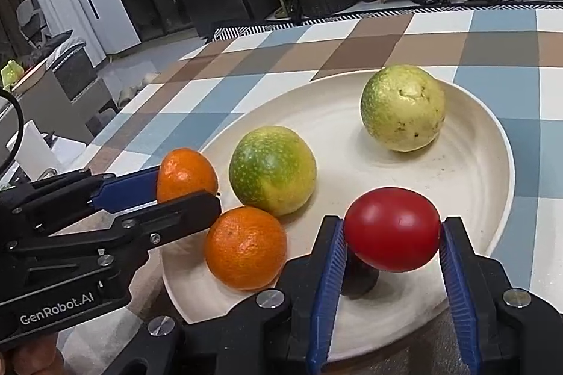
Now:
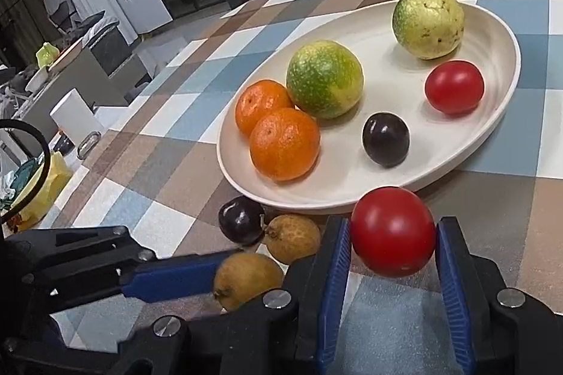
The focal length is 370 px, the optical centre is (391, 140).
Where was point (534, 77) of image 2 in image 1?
[526, 182]
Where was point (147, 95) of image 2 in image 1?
[98, 145]
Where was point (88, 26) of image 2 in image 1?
[55, 45]
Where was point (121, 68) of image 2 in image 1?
[84, 93]
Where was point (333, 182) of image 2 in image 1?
hidden
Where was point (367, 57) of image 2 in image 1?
[326, 140]
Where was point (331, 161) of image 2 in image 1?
hidden
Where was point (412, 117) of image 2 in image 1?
hidden
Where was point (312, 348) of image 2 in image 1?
on the gripper
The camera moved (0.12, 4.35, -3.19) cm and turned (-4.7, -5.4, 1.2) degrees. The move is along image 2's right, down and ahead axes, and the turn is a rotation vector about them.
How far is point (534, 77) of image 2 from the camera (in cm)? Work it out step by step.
In image 1: (526, 182)
Lens distortion: too large to triangulate
Estimated depth: about 21.5 cm
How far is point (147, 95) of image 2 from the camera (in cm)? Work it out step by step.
In image 1: (98, 145)
Lens distortion: too large to triangulate
Estimated depth: about 42.0 cm
